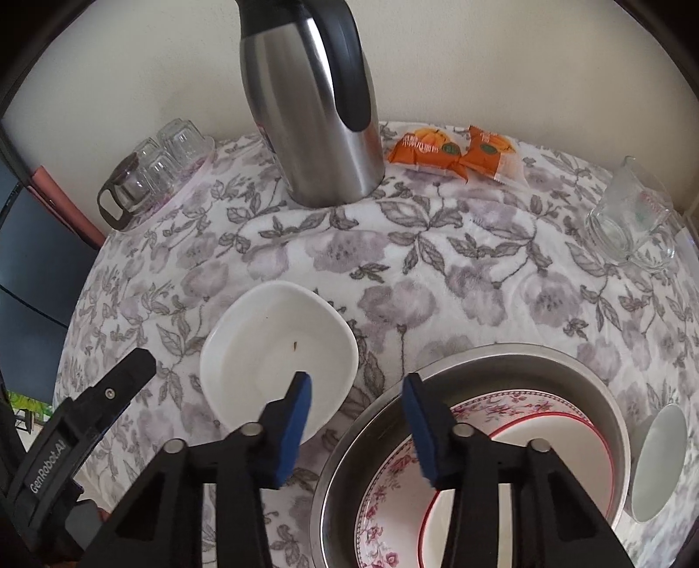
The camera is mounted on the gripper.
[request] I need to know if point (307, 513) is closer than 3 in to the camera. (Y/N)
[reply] N
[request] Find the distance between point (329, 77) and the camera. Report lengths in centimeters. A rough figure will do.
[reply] Approximately 16 cm.
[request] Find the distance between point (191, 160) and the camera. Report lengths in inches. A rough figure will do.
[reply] Roughly 15 in.
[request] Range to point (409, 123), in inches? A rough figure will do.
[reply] 14 in, roughly.
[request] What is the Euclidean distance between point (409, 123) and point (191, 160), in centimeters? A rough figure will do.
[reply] Roughly 39 cm.
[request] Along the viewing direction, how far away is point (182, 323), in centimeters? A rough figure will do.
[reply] About 26 cm from the camera.
